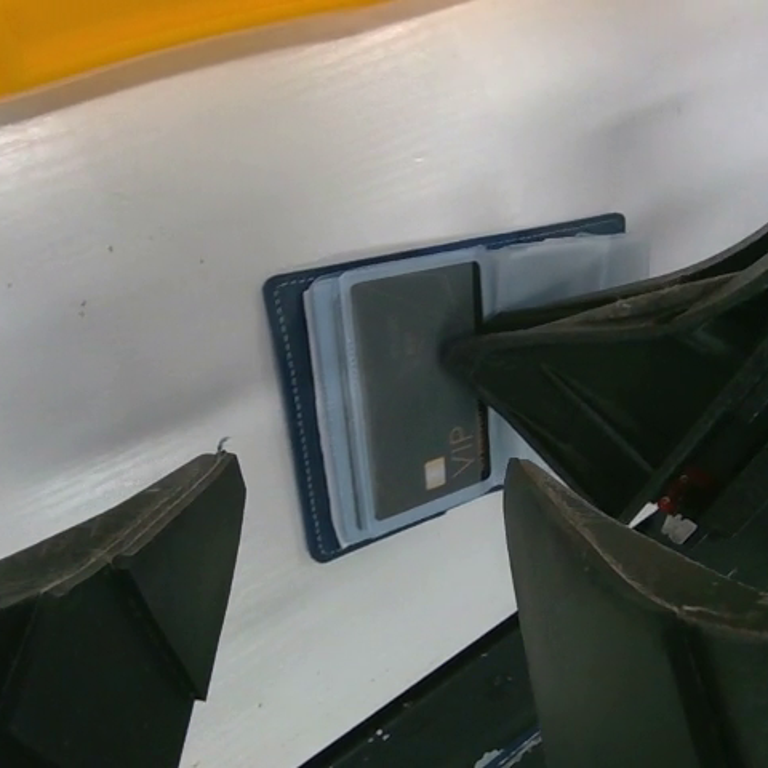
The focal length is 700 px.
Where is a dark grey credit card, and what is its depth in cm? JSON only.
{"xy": [418, 311], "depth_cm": 24.2}
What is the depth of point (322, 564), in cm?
25.5
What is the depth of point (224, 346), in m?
0.219
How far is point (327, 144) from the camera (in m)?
0.221
